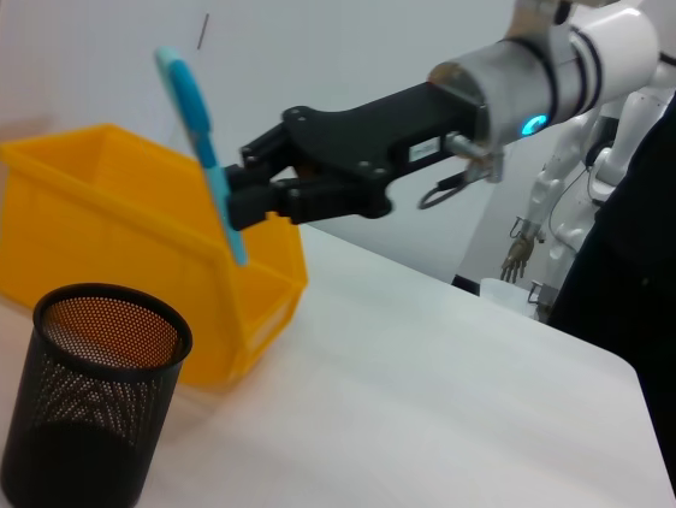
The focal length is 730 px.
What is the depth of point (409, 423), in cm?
57.5
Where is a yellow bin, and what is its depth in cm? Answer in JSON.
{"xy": [107, 207], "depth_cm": 49.5}
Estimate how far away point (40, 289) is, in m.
0.542
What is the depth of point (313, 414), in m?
0.545
